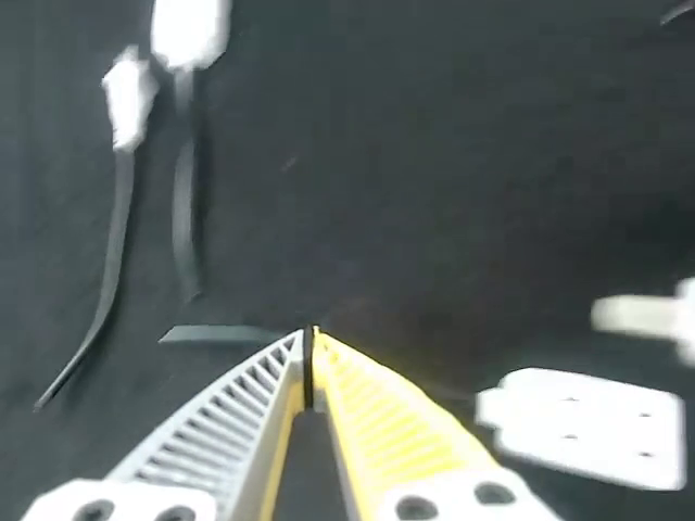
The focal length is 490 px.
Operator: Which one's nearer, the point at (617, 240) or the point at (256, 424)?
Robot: the point at (256, 424)
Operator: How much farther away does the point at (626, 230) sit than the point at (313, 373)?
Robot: about 3.6 in
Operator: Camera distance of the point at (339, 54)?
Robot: about 10.4 in
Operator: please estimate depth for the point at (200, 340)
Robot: about 8.3 in
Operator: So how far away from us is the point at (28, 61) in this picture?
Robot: about 11.3 in
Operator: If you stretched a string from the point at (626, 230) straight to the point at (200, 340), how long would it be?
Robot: about 7.3 in
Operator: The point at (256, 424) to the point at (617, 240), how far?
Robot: about 7.0 in
